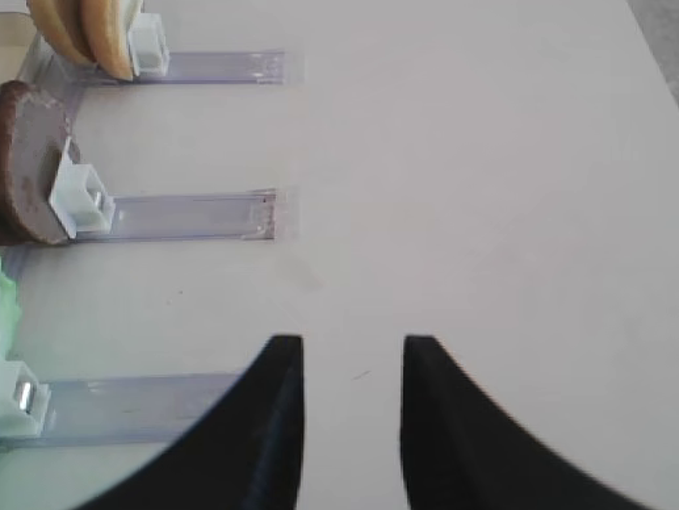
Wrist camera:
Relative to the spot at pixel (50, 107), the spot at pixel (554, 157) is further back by 8 centimetres.
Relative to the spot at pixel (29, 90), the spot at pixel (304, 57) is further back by 16 centimetres.
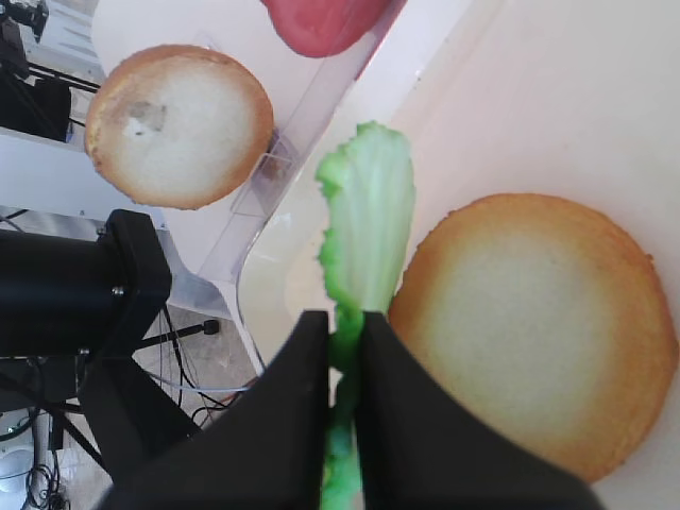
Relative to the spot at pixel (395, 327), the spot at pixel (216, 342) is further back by 177 centimetres.
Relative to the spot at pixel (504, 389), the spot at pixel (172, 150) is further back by 10 centimetres.
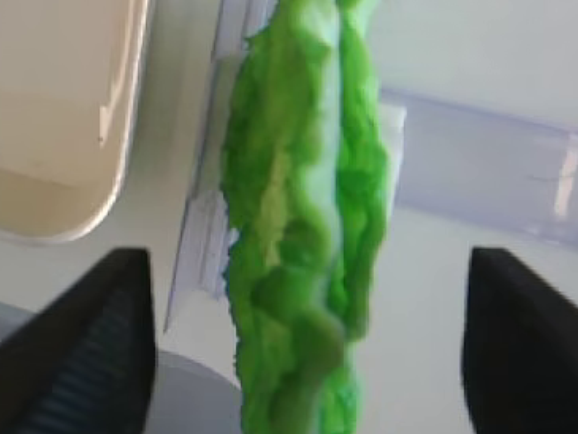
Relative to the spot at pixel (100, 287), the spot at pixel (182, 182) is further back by 14 centimetres.
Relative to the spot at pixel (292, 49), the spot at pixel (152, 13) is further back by 10 centimetres.
